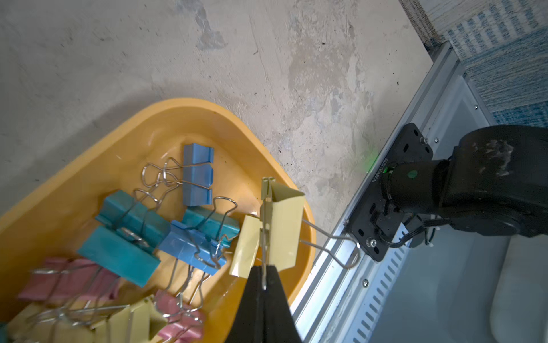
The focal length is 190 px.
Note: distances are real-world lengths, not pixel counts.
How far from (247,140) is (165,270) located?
13.1 cm

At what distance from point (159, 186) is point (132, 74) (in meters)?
0.098

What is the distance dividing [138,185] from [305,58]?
0.763ft

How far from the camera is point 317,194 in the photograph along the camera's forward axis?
24.0 cm

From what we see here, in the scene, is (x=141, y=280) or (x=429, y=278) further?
(x=429, y=278)

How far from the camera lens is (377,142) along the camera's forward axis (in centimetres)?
28.6

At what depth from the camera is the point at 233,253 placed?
0.189 meters

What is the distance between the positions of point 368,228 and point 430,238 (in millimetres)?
129

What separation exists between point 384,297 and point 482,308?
23.8 centimetres

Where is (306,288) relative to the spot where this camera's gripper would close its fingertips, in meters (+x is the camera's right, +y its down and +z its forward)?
(0.049, 0.085, 0.131)

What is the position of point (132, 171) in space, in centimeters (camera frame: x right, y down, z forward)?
(-10.9, 0.4, 15.7)

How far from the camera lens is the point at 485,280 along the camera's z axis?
0.349m

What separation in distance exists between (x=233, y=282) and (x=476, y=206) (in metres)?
0.238

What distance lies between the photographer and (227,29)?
0.689 feet

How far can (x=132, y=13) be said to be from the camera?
0.176m

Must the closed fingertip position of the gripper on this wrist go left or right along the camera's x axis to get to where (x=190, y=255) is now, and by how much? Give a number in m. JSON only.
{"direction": "left", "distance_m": 0.058}

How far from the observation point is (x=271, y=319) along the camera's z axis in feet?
0.209

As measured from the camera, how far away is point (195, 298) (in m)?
0.178

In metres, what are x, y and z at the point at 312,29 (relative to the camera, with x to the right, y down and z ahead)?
(0.063, -0.170, 0.254)

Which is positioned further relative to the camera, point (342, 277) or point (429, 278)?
point (429, 278)

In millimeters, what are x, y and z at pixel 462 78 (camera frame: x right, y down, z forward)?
(388, -161, 375)

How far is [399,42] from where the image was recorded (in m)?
0.319

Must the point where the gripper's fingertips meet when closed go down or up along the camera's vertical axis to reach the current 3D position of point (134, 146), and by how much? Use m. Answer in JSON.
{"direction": "up", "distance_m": 0.063}

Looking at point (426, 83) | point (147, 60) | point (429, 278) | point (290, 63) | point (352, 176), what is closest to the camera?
point (147, 60)

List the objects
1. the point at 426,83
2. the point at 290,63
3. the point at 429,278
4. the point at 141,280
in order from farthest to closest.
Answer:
the point at 426,83
the point at 429,278
the point at 290,63
the point at 141,280

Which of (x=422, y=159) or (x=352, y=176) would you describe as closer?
(x=352, y=176)

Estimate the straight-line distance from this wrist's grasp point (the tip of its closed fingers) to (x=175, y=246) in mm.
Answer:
84
